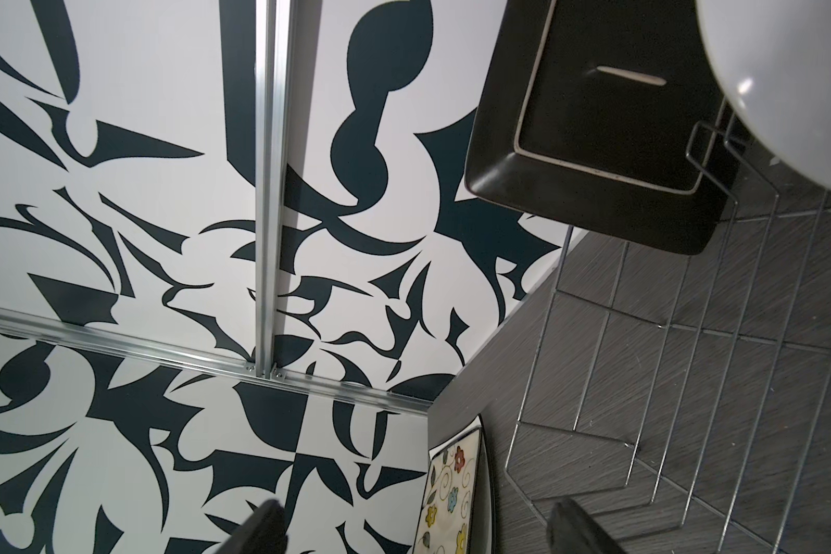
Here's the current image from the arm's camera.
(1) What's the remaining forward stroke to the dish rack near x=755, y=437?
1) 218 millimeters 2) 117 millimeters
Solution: 2) 117 millimeters
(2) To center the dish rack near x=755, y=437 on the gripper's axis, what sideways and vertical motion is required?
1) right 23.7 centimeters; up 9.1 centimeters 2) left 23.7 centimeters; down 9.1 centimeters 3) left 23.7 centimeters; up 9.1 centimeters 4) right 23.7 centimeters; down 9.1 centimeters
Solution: 4) right 23.7 centimeters; down 9.1 centimeters
